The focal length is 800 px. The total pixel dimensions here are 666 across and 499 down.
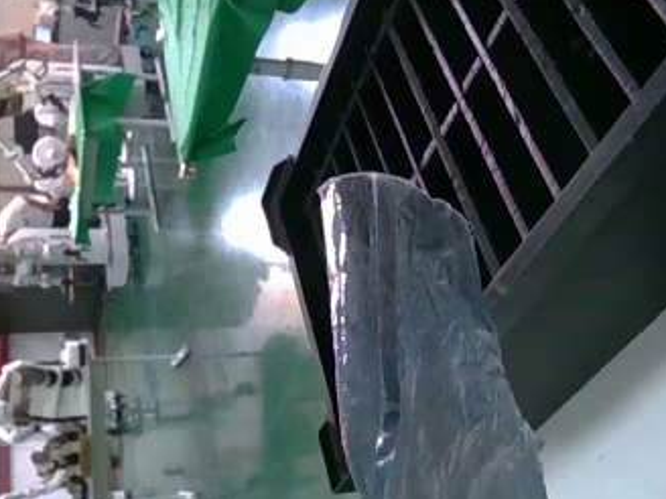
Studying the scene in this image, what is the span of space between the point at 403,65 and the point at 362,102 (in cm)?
7.6

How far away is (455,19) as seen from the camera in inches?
23.23

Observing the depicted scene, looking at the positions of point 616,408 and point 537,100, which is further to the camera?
point 616,408

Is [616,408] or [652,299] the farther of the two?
[616,408]

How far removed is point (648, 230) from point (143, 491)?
7133mm

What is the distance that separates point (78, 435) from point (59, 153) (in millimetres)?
2343

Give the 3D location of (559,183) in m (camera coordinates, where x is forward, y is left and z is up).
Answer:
(0.481, -0.137, 0.040)

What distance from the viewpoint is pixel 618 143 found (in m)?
0.37

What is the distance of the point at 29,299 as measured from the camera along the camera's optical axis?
7882 millimetres

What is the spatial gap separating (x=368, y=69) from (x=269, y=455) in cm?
345.8

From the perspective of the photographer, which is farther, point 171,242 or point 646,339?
point 171,242

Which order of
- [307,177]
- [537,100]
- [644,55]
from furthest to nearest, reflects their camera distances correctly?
[307,177] > [537,100] > [644,55]

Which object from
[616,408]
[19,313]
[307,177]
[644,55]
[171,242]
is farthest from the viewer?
[19,313]

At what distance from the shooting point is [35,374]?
4870 mm

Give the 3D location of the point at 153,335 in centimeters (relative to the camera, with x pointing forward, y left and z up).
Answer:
(663.0, 148.5, -71.4)

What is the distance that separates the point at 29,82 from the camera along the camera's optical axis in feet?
19.14

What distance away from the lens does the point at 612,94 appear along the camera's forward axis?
0.47 meters

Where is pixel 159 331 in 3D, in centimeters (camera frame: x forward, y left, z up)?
(638.3, 138.1, -65.5)

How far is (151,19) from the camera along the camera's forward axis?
617.9cm

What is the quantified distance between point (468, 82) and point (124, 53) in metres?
6.07

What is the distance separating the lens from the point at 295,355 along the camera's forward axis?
11.836 ft

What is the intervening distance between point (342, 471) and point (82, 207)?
18.119 feet

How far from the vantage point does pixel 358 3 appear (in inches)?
25.93
